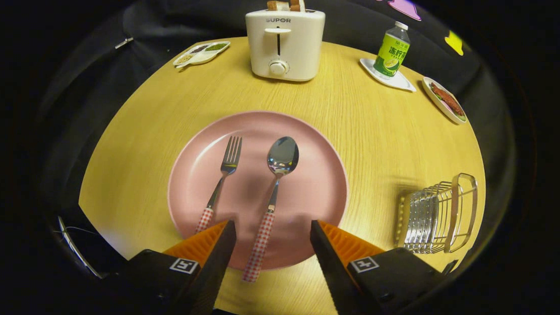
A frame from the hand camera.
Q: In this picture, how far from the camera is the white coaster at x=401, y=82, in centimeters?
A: approximately 29.2cm
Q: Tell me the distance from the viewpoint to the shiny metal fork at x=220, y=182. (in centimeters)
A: approximately 18.1cm
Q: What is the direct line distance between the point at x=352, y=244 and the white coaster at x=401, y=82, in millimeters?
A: approximately 441mm
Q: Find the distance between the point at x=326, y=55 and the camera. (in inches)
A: approximately 13.9in
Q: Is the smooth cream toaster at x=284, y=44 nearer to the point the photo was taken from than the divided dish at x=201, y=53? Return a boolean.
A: true
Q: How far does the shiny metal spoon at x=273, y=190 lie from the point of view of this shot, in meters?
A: approximately 0.180m
